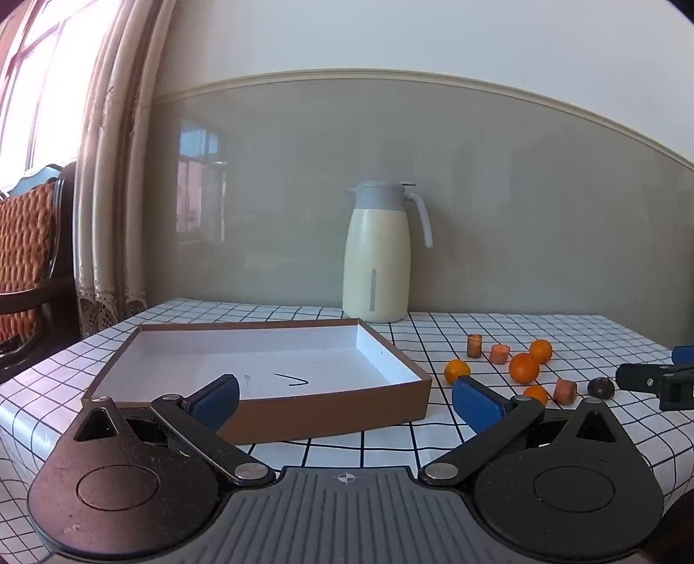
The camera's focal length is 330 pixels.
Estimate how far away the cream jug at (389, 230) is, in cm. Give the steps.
Physical size ≈ 27.0 cm
Edge pixels: (384, 322), (393, 181)
Size in the image = sqrt((393 - 384)^2 + (322 - 181)^2) = 141 px
Depth = focal length * physical size / size in the image = 330 * 27.0 / 141 = 63.2 cm
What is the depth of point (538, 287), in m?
0.71
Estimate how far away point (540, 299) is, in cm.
71.2
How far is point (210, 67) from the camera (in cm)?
64.6
